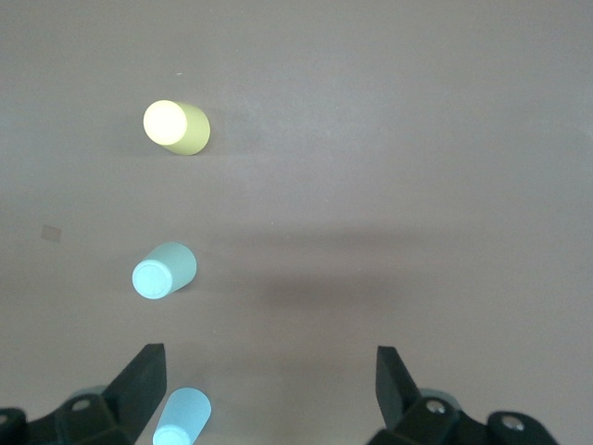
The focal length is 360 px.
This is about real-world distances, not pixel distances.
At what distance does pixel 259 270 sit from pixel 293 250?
0.062 meters

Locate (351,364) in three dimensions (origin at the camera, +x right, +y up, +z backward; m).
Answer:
(0.087, -0.232, -0.589)

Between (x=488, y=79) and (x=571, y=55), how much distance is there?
12.1cm

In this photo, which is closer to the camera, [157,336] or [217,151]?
[217,151]

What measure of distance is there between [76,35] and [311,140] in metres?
0.380

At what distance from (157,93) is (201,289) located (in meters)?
0.310

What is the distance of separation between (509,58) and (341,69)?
245 mm

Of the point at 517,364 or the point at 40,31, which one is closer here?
the point at 40,31

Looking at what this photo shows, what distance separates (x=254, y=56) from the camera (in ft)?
1.722

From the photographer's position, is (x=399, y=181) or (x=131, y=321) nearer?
(x=399, y=181)

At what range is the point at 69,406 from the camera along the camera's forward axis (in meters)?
0.111

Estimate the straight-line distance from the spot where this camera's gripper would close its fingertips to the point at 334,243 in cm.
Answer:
40.4

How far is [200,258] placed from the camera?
0.569m

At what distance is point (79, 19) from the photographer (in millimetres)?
521

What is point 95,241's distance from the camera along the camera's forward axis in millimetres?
568

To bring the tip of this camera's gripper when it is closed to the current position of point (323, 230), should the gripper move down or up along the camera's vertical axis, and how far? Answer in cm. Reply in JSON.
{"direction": "up", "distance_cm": 5.0}

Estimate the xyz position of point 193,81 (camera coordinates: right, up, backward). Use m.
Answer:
(-0.157, 0.213, -0.531)

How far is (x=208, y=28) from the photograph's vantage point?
52.0 centimetres

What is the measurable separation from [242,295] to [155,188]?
216mm

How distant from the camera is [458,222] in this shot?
1.816 ft

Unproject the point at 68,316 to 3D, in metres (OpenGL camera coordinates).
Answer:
(-0.381, -0.153, -0.586)

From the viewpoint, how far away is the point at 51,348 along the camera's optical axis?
1.950 ft

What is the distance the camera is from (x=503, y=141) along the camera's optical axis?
0.535 metres

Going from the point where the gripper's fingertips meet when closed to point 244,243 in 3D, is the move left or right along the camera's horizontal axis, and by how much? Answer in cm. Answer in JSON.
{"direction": "left", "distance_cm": 7.5}

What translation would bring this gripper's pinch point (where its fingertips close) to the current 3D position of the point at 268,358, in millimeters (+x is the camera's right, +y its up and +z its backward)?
(-40, -162, -426)
